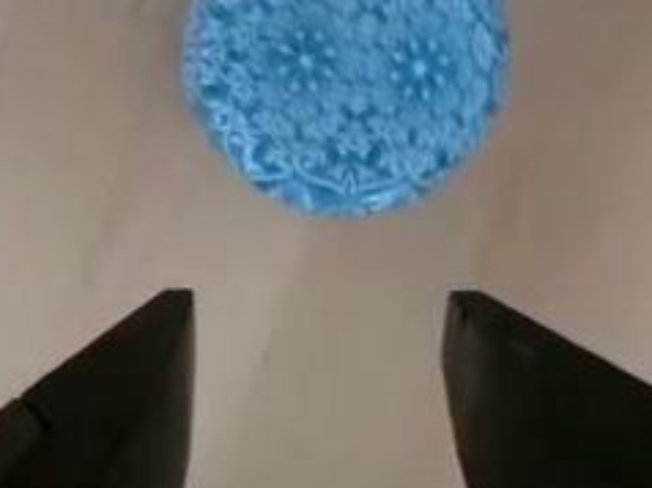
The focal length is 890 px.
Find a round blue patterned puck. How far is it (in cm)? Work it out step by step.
Position in the image: (346, 31)
Opposite edges: (184, 54), (508, 54)
Span in the image = 508 - 184 = 324 px
True span: about 6.3 cm
Distance from the camera = focal length * true span / span in the image = 890 * 6.3 / 324 = 17.3 cm
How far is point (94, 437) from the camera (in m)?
0.068
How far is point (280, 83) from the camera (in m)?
0.165
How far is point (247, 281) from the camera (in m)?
0.217
